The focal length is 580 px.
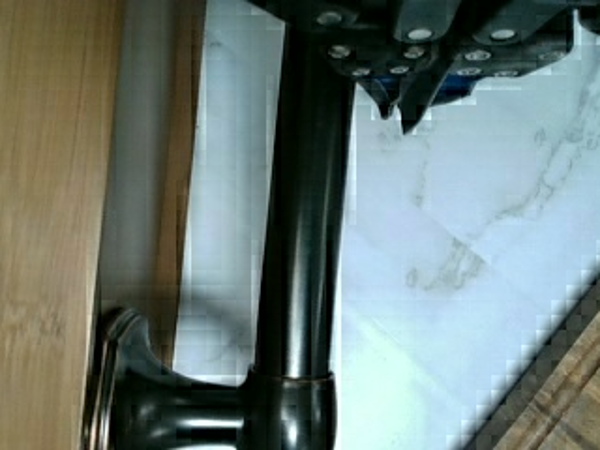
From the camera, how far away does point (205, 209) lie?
22.9cm

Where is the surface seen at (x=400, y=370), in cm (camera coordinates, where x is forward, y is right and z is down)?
(23.7, 4.1, 5.9)

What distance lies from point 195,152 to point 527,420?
0.169 metres

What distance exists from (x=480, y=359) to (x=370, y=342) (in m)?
0.046

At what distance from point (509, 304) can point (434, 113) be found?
84mm

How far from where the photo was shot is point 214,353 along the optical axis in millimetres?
229

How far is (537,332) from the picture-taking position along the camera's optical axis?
0.241m

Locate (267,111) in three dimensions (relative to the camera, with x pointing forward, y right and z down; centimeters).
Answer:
(23.2, -1.3, -4.6)

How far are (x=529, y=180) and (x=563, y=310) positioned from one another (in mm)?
55

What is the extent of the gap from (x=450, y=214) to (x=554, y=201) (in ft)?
0.143

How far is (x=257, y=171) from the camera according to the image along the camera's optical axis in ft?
0.760

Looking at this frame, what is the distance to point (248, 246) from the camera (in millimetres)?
231

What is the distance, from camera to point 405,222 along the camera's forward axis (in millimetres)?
238

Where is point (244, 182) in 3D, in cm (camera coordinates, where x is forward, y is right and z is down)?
(23.1, -2.2, -1.7)

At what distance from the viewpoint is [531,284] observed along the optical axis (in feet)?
0.792

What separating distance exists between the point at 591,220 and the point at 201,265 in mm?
161

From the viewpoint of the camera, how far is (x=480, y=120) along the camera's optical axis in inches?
9.47

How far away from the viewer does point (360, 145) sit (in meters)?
0.236
